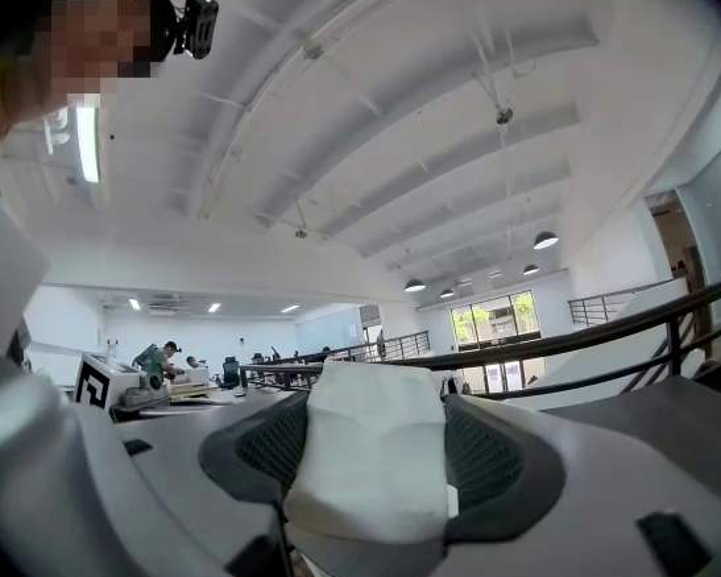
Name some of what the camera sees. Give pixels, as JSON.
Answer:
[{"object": "tissue", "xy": [368, 453]}]

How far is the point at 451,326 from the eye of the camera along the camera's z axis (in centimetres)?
710.6

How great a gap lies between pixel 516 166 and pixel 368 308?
5.59 metres

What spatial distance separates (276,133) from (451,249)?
5.42 metres

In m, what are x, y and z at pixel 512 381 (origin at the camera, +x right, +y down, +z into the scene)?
(6.661, 4.058, 6.884)

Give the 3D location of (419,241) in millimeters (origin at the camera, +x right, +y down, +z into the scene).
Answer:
(1783, -1441, 5872)

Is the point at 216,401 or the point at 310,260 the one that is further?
the point at 310,260

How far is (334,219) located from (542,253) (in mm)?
6858

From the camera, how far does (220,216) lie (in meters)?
3.43

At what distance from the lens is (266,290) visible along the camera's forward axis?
12.337 feet

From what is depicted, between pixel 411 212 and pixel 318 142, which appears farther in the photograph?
pixel 411 212

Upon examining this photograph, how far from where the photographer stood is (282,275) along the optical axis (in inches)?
162.14

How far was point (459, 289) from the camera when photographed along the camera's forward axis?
7.13 m

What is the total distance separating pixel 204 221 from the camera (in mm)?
3150

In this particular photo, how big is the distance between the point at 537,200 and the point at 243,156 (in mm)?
6125

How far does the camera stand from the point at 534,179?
3.22 metres

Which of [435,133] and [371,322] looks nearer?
[435,133]

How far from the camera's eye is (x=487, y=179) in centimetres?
350.8
